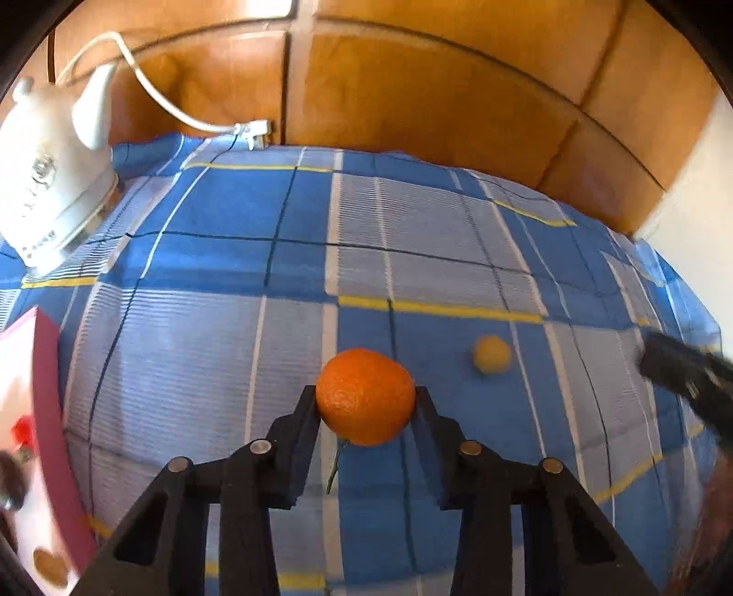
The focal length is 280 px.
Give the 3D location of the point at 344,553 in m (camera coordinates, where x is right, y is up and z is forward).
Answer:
(-0.009, -0.108, 0.097)

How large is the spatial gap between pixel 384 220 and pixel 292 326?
121 mm

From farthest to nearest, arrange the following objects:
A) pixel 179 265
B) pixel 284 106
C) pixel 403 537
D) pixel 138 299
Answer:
pixel 284 106, pixel 179 265, pixel 138 299, pixel 403 537

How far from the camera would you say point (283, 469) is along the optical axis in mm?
71

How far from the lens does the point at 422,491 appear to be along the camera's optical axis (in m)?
0.120

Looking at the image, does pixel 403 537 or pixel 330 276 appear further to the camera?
pixel 330 276

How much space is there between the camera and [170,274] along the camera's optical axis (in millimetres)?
153

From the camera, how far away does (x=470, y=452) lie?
73 millimetres

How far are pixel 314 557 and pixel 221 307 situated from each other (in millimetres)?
143

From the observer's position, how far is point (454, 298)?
0.191 meters

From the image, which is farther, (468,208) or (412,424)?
(468,208)

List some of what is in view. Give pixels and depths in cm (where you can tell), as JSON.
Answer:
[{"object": "orange", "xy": [367, 397], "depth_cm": 9.8}, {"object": "white kettle", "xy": [51, 184]}, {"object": "small yellow fruit", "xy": [491, 354], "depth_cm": 15.4}]

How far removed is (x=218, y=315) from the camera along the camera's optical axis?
5.84 inches

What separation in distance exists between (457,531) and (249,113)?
16.67 inches

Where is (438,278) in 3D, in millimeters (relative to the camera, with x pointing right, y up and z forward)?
(54, 30, 198)

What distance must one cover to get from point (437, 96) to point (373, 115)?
0.270 ft

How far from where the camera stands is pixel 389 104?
25.9cm

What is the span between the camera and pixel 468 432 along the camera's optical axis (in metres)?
0.142
